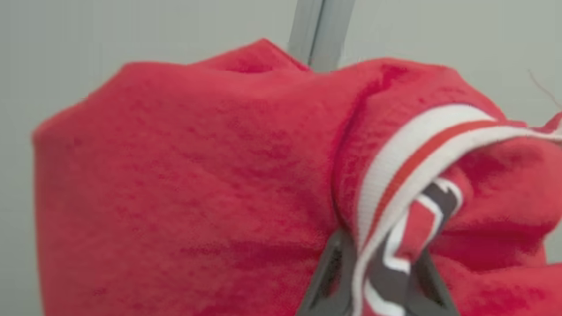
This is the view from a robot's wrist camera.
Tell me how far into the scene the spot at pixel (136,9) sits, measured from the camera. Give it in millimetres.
518 millimetres

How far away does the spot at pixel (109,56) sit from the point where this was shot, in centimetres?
52.7 centimetres

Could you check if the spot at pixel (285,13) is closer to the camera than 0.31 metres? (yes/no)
No

